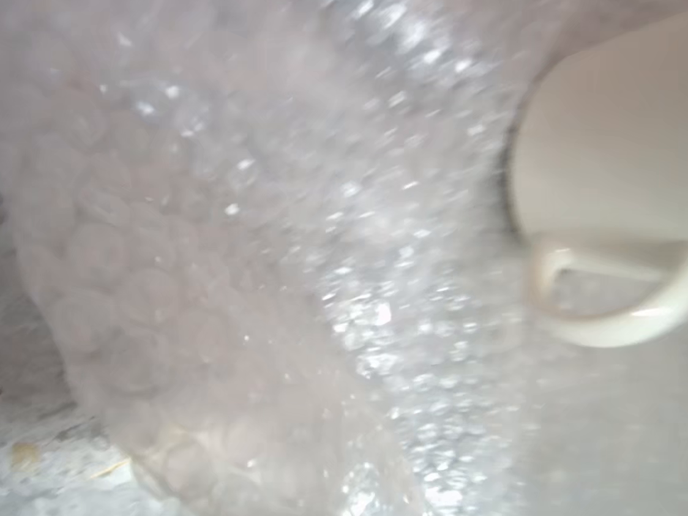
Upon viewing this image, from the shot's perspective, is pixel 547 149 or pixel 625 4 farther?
pixel 625 4

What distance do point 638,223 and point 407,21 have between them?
0.092 metres

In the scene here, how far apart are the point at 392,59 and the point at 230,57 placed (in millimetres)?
52

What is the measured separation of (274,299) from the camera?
13.0cm

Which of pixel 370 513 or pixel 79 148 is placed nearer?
pixel 79 148

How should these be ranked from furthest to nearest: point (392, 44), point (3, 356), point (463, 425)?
point (463, 425), point (392, 44), point (3, 356)

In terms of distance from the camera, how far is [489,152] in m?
0.163

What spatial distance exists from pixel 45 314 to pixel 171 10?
8.1 centimetres

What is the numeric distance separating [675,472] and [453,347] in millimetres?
223

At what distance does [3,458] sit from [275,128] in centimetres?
11.8

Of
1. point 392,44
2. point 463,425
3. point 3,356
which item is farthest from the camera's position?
point 463,425

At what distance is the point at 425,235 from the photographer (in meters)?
0.154

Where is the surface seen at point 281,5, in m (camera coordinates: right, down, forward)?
(-0.018, -0.064, 0.121)

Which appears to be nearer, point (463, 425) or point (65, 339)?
point (65, 339)

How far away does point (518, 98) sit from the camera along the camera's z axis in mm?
165

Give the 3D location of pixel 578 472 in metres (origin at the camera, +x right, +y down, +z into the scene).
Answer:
(0.128, 0.111, 0.223)

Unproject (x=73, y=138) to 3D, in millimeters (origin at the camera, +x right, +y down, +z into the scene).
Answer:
(-70, -28, 105)

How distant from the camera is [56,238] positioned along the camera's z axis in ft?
0.343

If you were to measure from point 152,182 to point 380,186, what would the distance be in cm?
7.2

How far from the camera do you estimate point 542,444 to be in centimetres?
20.5

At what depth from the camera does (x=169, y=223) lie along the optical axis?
0.115 metres

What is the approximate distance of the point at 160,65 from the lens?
0.356 ft

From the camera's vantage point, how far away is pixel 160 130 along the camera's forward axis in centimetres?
11.1
